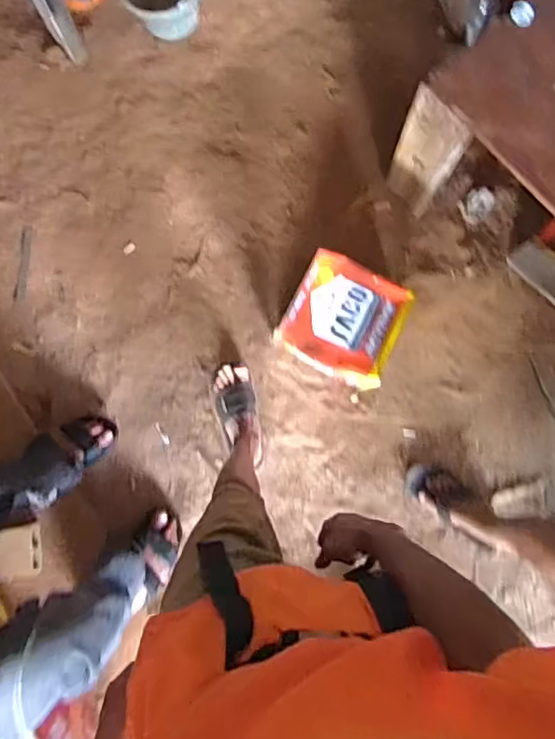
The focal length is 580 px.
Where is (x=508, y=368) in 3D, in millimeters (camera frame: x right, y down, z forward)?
(630, -13, 1569)

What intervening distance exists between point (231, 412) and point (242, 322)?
0.843 ft

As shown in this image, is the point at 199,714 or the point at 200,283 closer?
the point at 199,714

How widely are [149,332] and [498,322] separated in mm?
957

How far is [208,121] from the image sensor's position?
163.6 centimetres

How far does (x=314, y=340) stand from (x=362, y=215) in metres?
0.472

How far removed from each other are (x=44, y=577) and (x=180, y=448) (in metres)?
0.410

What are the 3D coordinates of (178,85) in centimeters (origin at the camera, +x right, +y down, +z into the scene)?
(-30.7, -88.1, 166.5)

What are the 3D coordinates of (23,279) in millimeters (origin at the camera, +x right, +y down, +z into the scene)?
(-704, -261, 1614)

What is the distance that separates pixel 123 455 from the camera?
1.559m

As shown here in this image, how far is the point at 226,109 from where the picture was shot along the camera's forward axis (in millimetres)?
1655

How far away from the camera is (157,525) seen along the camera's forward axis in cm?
150.7

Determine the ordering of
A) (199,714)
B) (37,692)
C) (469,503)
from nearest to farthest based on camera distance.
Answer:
(199,714)
(37,692)
(469,503)

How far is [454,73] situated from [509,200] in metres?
0.592

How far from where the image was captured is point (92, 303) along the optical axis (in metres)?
1.605

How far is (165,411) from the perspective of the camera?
1.580 m

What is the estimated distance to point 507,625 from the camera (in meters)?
0.511

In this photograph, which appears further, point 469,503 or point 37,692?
point 469,503

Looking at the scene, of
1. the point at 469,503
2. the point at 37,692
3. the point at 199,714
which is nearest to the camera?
the point at 199,714

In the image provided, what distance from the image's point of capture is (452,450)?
1.568m

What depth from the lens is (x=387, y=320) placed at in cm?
135.7

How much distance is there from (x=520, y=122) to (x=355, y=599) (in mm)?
977
